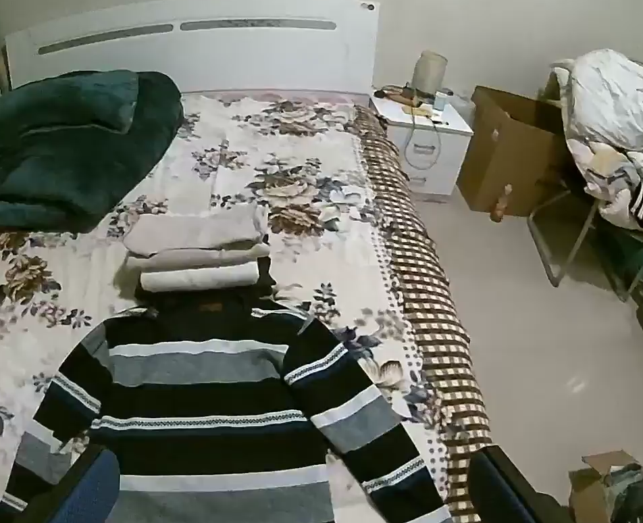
1. Which of the spot at 567,82 or the spot at 175,181 is the shorter distance from the camera?
The spot at 175,181
2. From this vantage point, how far off is the spot at 571,465? Round it.
115 centimetres
3. Which one is closer to the lens, the spot at 377,334 or the spot at 501,177, in this image?
The spot at 377,334
4. Does the gap between the lens and the spot at 560,474 exceed 200 centimetres?
No
5. What is the distance between the spot at 571,465 and the spot at 567,82, measured point to point? Round it.
155 centimetres
6. Find the distance between the spot at 151,390 and the camera. Round it.
71 centimetres
